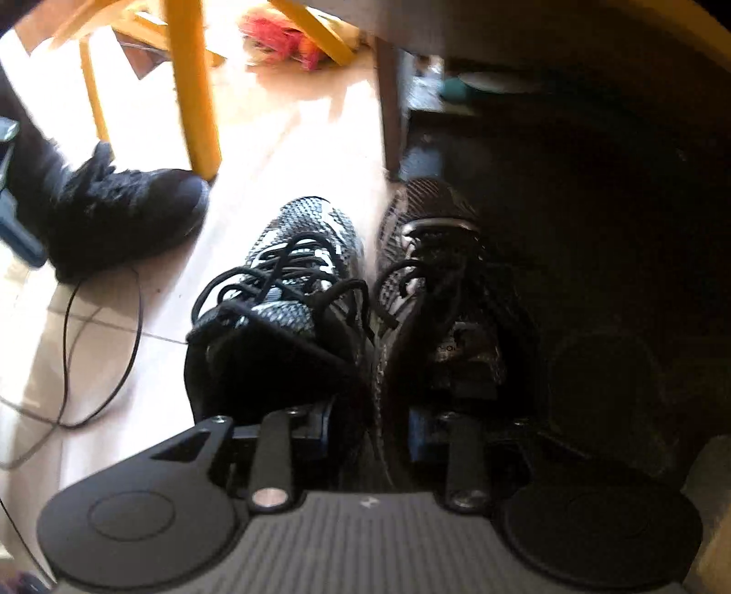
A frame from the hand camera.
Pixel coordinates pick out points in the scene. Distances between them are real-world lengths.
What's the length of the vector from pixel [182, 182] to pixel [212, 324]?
9.7 in
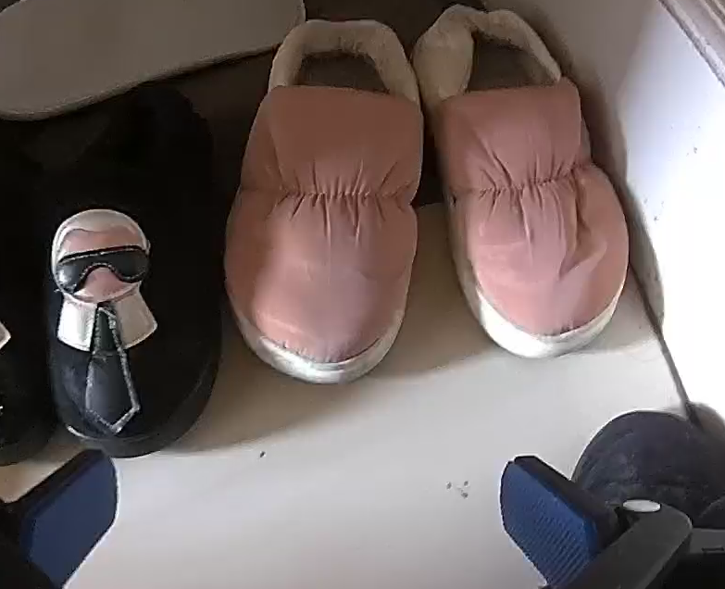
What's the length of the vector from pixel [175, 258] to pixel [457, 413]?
7.3 in
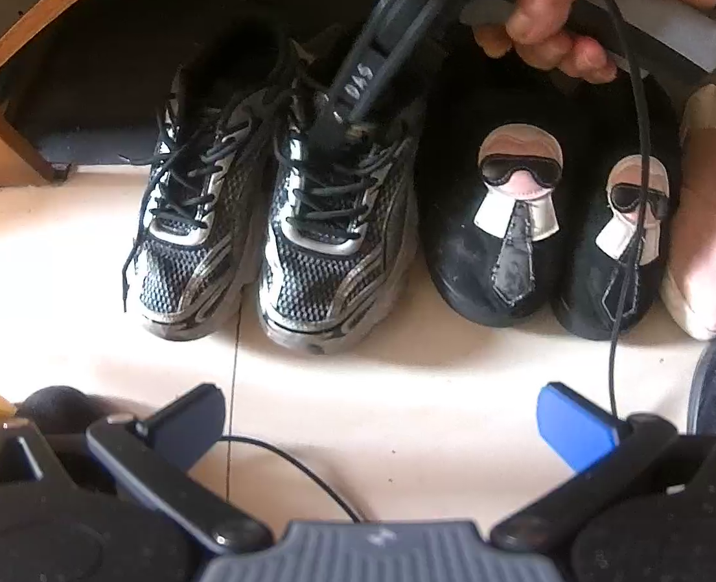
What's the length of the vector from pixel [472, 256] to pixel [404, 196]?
2.4 in
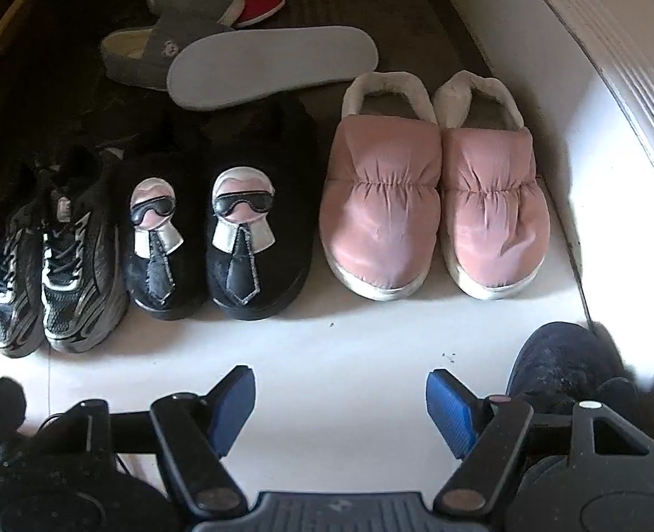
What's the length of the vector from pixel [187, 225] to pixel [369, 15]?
17.6 in
